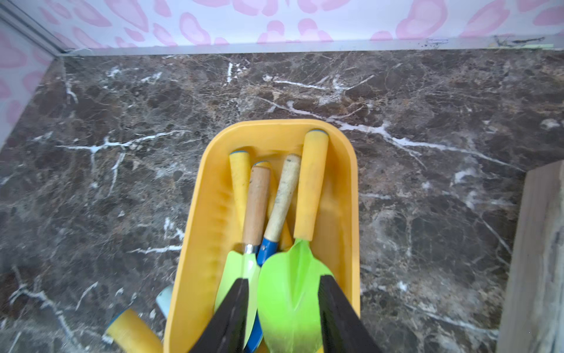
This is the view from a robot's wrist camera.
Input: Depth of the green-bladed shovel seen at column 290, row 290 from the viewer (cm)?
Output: Close to 17.1 centimeters.
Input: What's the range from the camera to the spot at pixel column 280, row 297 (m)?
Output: It's about 0.173 meters away.
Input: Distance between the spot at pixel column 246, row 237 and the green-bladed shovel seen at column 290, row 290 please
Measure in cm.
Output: Roughly 6.8 centimeters in a straight line.
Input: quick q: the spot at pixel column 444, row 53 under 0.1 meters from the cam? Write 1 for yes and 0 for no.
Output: 0
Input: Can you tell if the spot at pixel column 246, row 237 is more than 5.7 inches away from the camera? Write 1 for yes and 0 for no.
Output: 1
